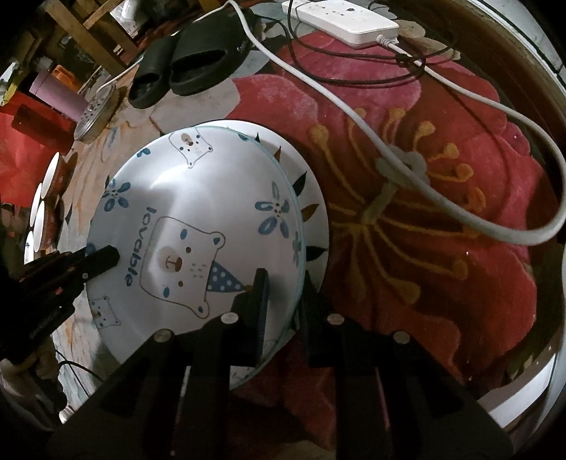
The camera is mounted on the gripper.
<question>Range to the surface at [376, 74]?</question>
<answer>That's 0.176 m.</answer>
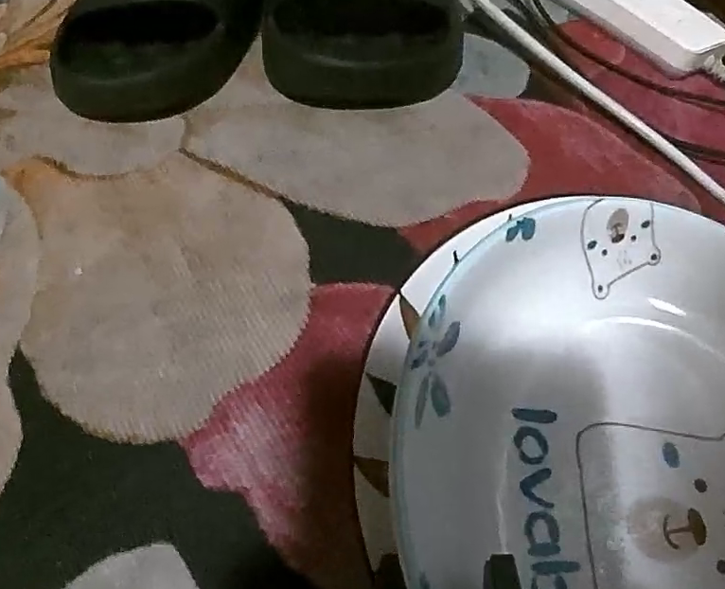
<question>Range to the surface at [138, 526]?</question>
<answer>That's 0.154 m.</answer>
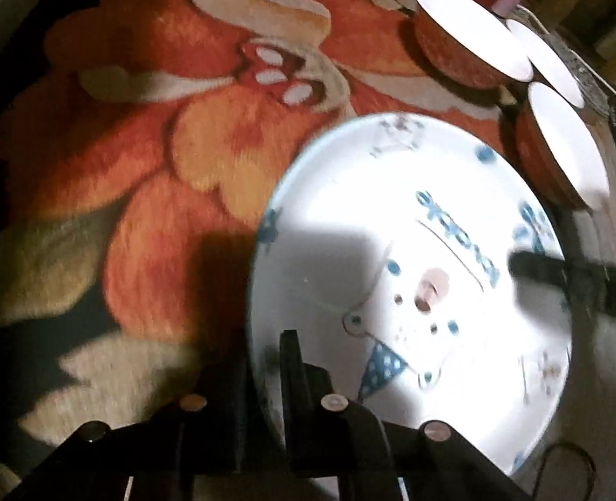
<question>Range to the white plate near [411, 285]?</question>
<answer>That's 0.159 m.</answer>
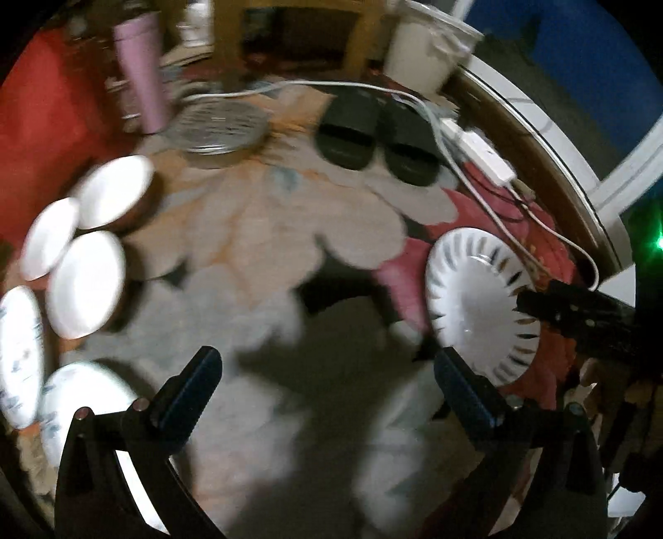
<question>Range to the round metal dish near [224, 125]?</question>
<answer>That's 0.282 m.</answer>
